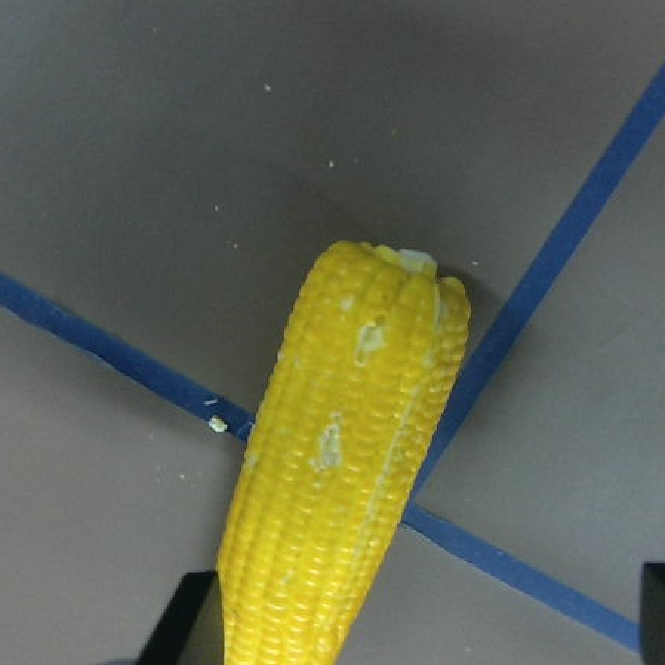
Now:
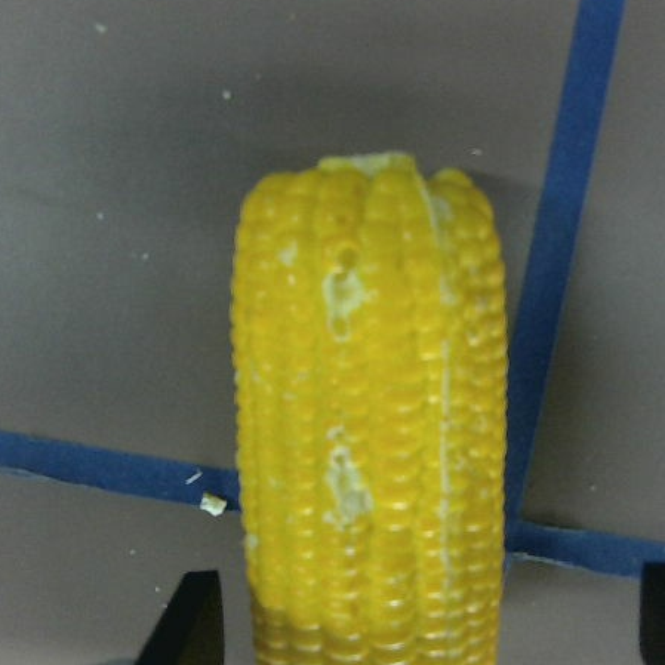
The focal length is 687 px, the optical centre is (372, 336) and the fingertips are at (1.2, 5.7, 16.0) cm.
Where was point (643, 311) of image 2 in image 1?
[540, 400]
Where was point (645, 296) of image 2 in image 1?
[545, 391]
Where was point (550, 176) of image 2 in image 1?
[514, 295]
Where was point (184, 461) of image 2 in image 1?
[208, 388]
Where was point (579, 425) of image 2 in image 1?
[474, 457]
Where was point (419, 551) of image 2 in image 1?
[356, 499]
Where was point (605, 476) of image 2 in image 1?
[477, 494]
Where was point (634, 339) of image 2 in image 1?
[528, 415]
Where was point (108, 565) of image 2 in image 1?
[130, 440]
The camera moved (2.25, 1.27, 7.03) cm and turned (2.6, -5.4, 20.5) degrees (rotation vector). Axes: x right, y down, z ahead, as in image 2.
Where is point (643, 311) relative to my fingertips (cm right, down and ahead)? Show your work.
Same point in image 1: (540, 400)
Lens distortion: small
With the camera's turn undone = (540, 400) rotated by (-2.6, 5.4, -20.5) degrees = (628, 356)
Disparity in y = 356 - 311 = 45 px
Pixels from centre = 356 - 336 = 20 px
Depth = (focal length × move down - pixels from centre × move ahead) / disparity = (687 × 1.27 - 20 × 7.03) / 45 = (872.49 - 140.6) / 45 = 731.89 / 45 = 16.3 cm
Right of the camera = (x - centre x) × depth / focal length = (643 - 372) × 16.3 / 687 = 6.4 cm
Down from the camera = (y - centre y) × depth / focal length = (311 - 336) × 16.3 / 687 = -0.6 cm
Offset = (right, down, depth) - fingertips = (6.4, -0.6, 16.3) - (1.2, 5.7, 16.0) = (5.2, -6.3, 0.3) cm
Between the fingers? no
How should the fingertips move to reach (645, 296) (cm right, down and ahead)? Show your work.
Same point in image 1: (545, 391)
Lens distortion: small
With the camera's turn undone = (545, 391) rotated by (-2.6, 5.4, -20.5) degrees = (629, 346)
Disparity in y = 346 - 296 = 50 px
Pixels from centre = 346 - 336 = 10 px
Depth = (focal length × move down - pixels from centre × move ahead) / disparity = (687 × 1.27 - 10 × 7.03) / 50 = (872.49 - 70.3) / 50 = 802.19 / 50 = 16.0 cm
Right of the camera = (x - centre x) × depth / focal length = (645 - 372) × 16.0 / 687 = 6.4 cm
Down from the camera = (y - centre y) × depth / focal length = (296 - 336) × 16.0 / 687 = -0.9 cm
Offset = (right, down, depth) - fingertips = (6.4, -0.9, 16.0) - (1.2, 5.7, 16.0) = (5.2, -6.6, 0.0) cm
Between the fingers? no
